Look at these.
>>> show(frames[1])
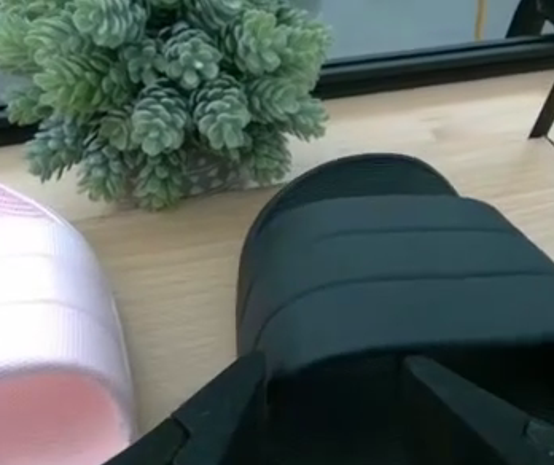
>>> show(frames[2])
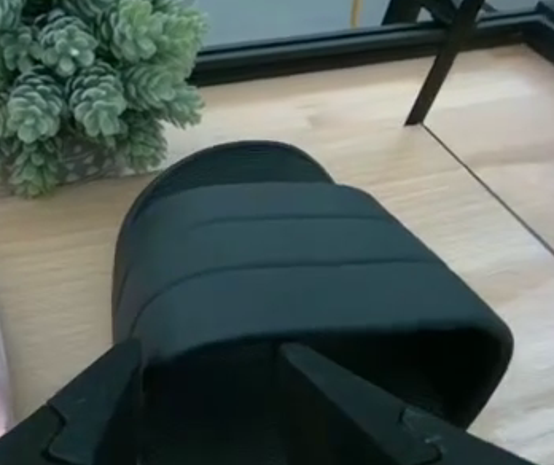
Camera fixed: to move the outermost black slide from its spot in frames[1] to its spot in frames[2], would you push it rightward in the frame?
no
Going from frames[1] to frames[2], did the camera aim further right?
yes
